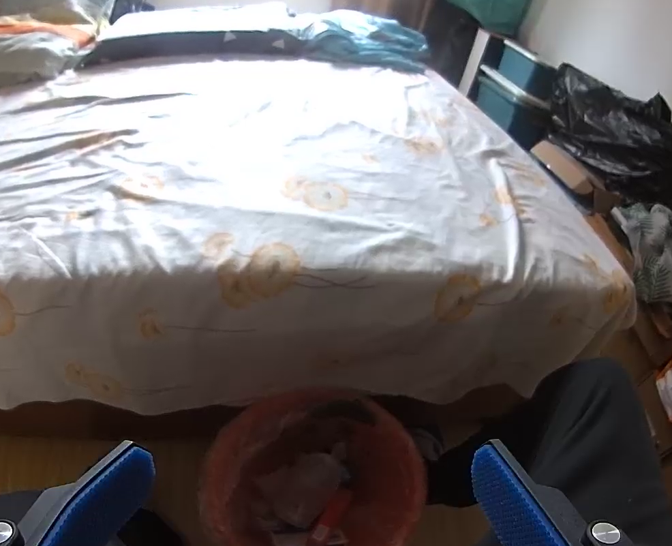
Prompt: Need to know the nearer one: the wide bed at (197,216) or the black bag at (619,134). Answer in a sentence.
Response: In the depth comparison of the wide bed at (197,216) and the black bag at (619,134), the closer one is the wide bed.

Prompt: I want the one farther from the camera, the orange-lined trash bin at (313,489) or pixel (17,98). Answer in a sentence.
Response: Seen from the camera, of the orange-lined trash bin at (313,489) and pixel (17,98) the further one is pixel (17,98).

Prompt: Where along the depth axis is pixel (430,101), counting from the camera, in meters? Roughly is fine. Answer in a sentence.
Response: From the lens, pixel (430,101) is about 1.01 metres away.

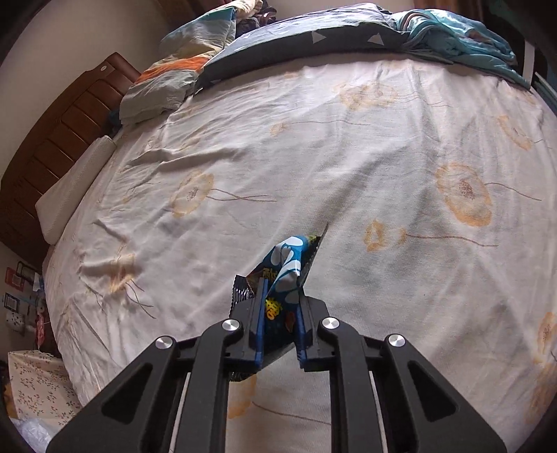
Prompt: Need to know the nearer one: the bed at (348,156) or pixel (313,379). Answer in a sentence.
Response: In the depth comparison of the bed at (348,156) and pixel (313,379), the closer one is pixel (313,379).

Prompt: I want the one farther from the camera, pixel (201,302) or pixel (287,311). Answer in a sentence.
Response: Seen from the camera, of pixel (201,302) and pixel (287,311) the further one is pixel (201,302).

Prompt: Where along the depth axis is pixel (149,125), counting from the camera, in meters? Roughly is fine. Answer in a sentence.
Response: From the lens, pixel (149,125) is about 0.68 metres away.

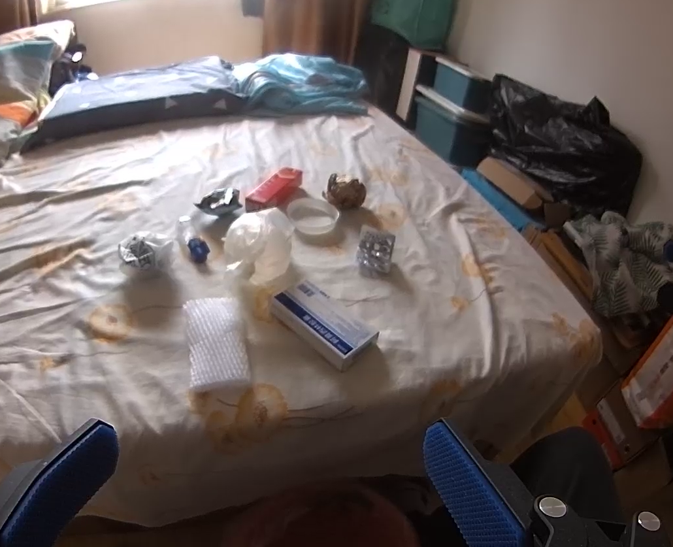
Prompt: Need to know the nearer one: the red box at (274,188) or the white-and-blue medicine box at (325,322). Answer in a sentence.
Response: In the depth comparison of the red box at (274,188) and the white-and-blue medicine box at (325,322), the closer one is the white-and-blue medicine box.

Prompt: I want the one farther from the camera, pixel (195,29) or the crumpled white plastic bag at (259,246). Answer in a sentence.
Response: Seen from the camera, of pixel (195,29) and the crumpled white plastic bag at (259,246) the further one is pixel (195,29).

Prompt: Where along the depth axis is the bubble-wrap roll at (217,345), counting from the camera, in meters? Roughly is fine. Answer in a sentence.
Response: From the lens, the bubble-wrap roll at (217,345) is about 0.45 metres away.

